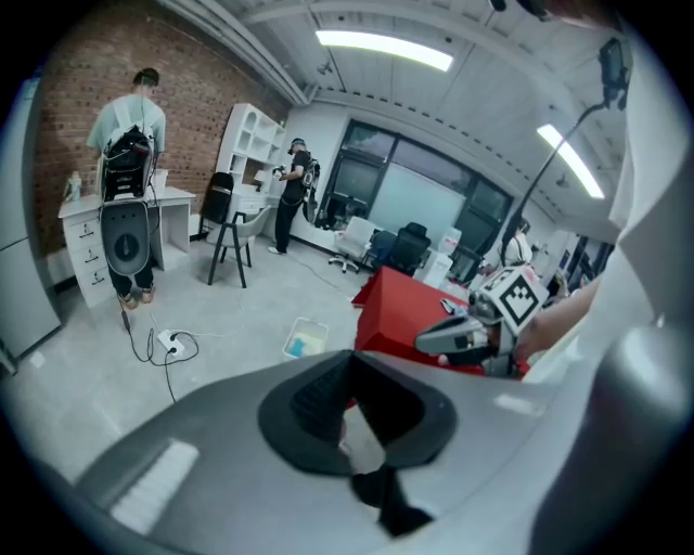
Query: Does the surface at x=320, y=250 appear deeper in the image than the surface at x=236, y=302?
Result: Yep.
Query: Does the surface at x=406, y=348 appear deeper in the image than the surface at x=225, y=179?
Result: Nope.
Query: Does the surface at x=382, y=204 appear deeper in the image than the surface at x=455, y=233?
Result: Yep.
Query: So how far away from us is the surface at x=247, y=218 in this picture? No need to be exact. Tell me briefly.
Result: The surface at x=247, y=218 is at a depth of 1.6 metres.
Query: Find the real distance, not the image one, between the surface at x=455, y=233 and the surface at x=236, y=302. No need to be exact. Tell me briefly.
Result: The Euclidean distance from the surface at x=455, y=233 to the surface at x=236, y=302 measures 3.1 metres.
